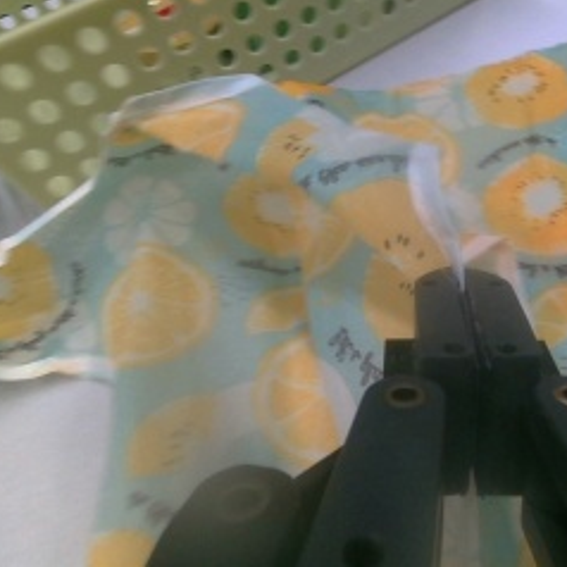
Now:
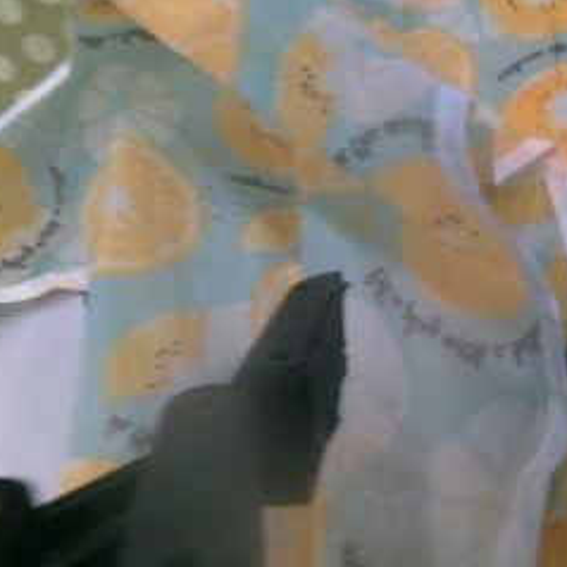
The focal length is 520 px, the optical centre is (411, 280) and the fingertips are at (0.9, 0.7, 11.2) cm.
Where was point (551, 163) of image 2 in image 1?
[500, 256]
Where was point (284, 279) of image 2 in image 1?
[285, 358]
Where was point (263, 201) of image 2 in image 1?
[266, 284]
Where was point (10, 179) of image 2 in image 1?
[36, 272]
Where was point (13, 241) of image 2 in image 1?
[30, 326]
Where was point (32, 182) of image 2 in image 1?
[55, 275]
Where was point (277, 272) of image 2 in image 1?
[278, 352]
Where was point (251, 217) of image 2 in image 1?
[255, 301]
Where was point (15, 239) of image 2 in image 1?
[32, 324]
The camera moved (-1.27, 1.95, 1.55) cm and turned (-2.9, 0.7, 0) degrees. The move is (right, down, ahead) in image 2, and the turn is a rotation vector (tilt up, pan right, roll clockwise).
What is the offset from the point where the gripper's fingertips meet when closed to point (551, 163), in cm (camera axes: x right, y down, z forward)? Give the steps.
Match in image 1: (500, 256)
Lens distortion: small
Without the rotation = (500, 256) rotated by (2.9, -0.7, 0) degrees = (494, 230)
Disparity in y = 230 - 163 = 67 px
Pixels from centre = 230 - 280 = -50 px
Depth = (focal length * move down - pixels from centre * move ahead) / disparity = (520 * 1.95 - (-50) * 1.55) / 67 = (1014 - (-77.5)) / 67 = 1091.5 / 67 = 16.3 cm
Right of the camera = (x - centre x) * depth / focal length = (551 - 411) * 16.3 / 520 = 4.4 cm
Down from the camera = (y - centre y) * depth / focal length = (163 - 280) * 16.3 / 520 = -3.7 cm
From the fingertips = (right, down, depth) - fingertips = (4.4, -3.7, 16.3) - (0.9, 0.7, 11.2) = (3.5, -4.4, 5.1) cm
Would closing now pinch that exact spot? no
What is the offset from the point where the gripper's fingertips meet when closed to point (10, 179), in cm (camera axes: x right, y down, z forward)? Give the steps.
Match in image 1: (36, 272)
Lens distortion: small
Without the rotation = (36, 272) rotated by (2.9, -0.7, 0) degrees = (25, 245)
Disparity in y = 245 - 179 = 66 px
Pixels from centre = 245 - 280 = -35 px
Depth = (focal length * move down - pixels from centre * move ahead) / disparity = (520 * 1.95 - (-35) * 1.55) / 66 = (1014 - (-54.25)) / 66 = 1068.25 / 66 = 16.2 cm
Right of the camera = (x - centre x) * depth / focal length = (10 - 411) * 16.2 / 520 = -12.5 cm
Down from the camera = (y - centre y) * depth / focal length = (179 - 280) * 16.2 / 520 = -3.1 cm
From the fingertips = (right, down, depth) - fingertips = (-12.5, -3.1, 16.2) - (0.9, 0.7, 11.2) = (-13.4, -3.8, 5.0) cm
Would closing now pinch that exact spot? no
